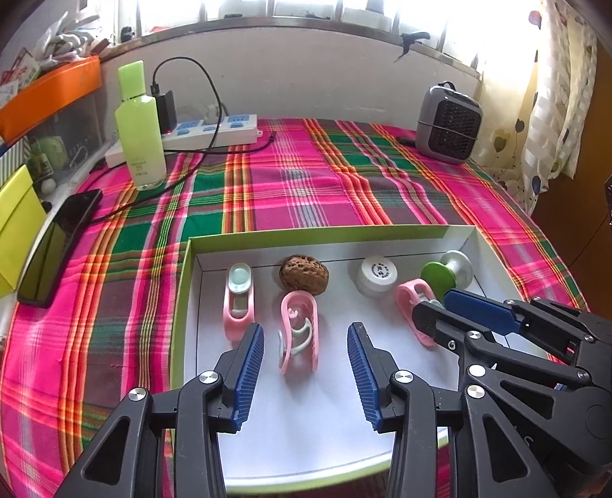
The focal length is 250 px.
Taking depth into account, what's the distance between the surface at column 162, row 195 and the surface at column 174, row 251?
99 millimetres

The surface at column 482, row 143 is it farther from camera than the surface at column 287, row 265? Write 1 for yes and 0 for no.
1

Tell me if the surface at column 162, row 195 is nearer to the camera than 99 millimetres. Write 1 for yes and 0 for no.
0

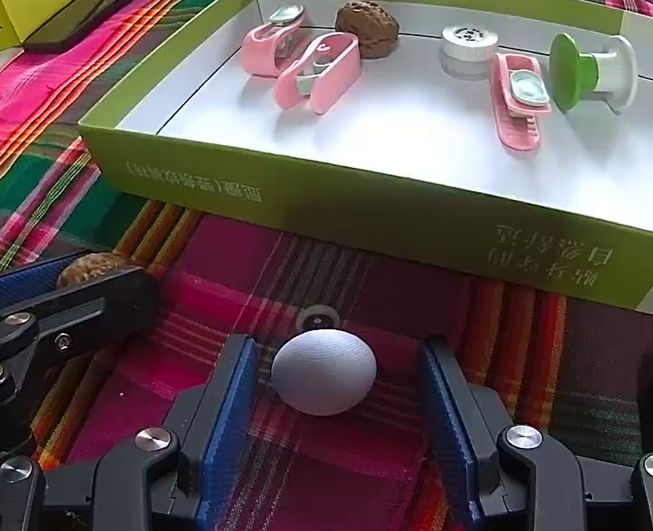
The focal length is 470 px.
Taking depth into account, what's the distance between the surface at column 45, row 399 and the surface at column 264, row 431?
78 millimetres

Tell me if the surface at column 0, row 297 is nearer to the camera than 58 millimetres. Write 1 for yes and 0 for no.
0

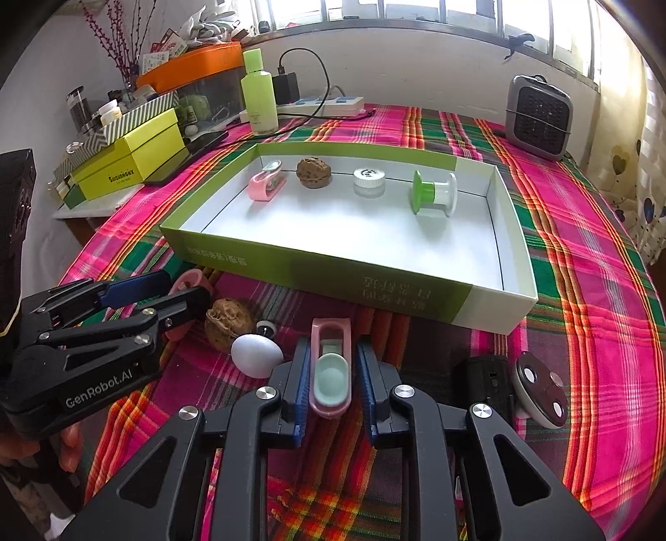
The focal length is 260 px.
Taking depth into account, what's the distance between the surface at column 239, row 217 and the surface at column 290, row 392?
174 millimetres

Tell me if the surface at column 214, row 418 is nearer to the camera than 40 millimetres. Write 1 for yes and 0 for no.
0

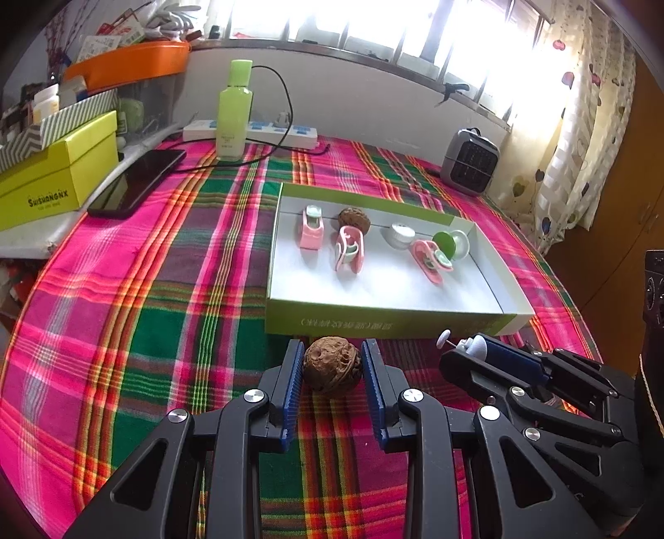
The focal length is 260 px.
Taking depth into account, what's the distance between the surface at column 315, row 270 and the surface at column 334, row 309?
70 millimetres

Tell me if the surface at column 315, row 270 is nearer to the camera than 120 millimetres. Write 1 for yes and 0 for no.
0

